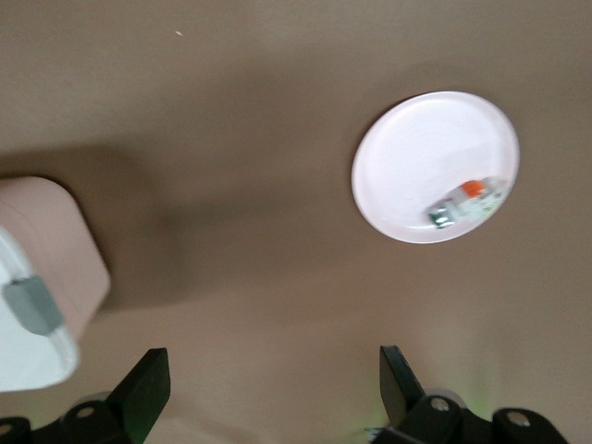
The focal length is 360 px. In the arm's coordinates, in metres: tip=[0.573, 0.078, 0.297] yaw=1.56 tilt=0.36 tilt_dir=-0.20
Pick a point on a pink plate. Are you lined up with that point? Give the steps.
Pink plate: at (408, 157)
Spot straight below the gripper: (304, 158)
Offset right in the picture ≈ 0.125 m
Offset up in the picture ≈ 0.002 m
Picture right, in the arm's axes = (cos(yaw), sin(yaw)) = (cos(1.56), sin(1.56)) = (0.011, 1.000)
Picture up, in the arm's axes = (-sin(yaw), cos(yaw)) = (-1.000, 0.011)
Move = offset right × picture right + offset up × picture up = 0.125 × (0.011, 1.000) + 0.002 × (-1.000, 0.011) = (-0.001, 0.125) m
New position = tip + move = (0.573, 0.078) + (-0.001, 0.125) = (0.572, 0.203) m
Distance to move = √((-0.001)² + 0.125²) = 0.125 m
Lined up (within 0.02 m)? 0.125 ≥ 0.02, so no
